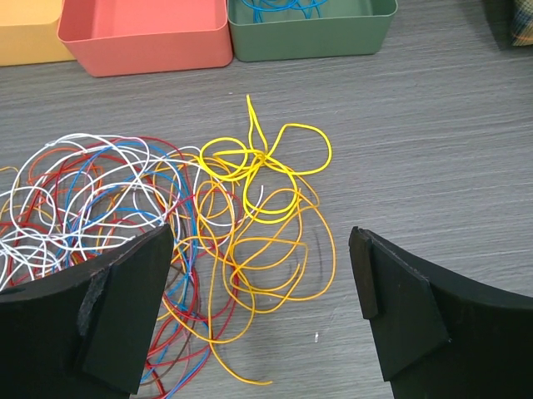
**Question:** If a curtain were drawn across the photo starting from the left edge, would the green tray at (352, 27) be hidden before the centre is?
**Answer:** no

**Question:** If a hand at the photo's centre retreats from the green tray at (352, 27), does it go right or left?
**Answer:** left

